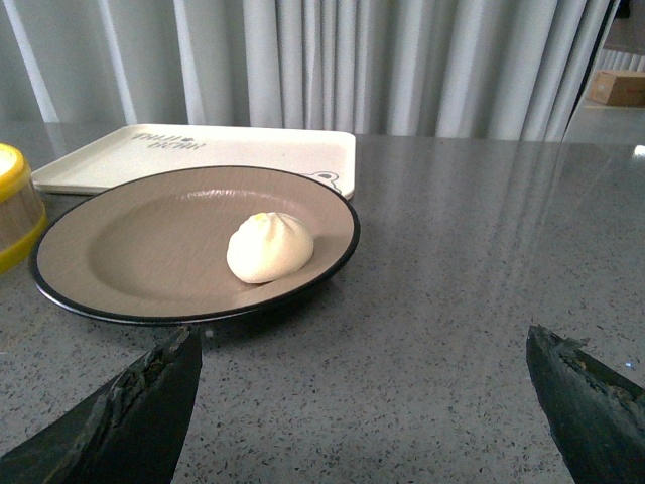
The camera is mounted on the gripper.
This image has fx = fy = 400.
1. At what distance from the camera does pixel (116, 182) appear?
about 48.9cm
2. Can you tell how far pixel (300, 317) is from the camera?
about 27.8cm
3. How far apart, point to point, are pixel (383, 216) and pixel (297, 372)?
about 22.8cm
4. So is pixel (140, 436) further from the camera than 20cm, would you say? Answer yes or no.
no
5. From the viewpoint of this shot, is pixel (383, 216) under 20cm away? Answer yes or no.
no
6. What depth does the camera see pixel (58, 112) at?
about 73.2cm
